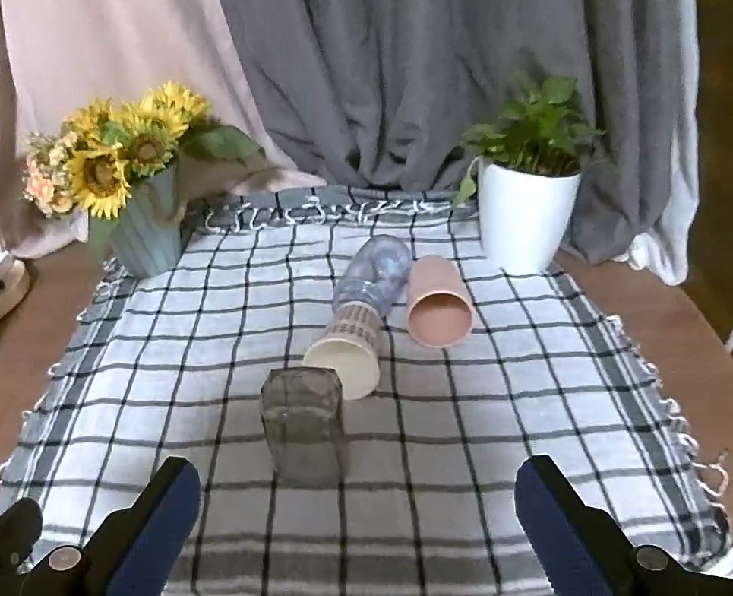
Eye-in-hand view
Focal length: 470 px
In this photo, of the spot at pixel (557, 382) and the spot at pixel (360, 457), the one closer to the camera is the spot at pixel (360, 457).
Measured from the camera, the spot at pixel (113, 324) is 0.570 m away.
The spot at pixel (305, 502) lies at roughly 0.367 m from the camera.
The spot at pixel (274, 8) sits 0.567 m from the camera.
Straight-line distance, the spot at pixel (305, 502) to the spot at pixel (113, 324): 0.382 m.
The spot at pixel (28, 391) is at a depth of 0.476 m.
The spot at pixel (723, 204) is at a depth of 0.502 m.
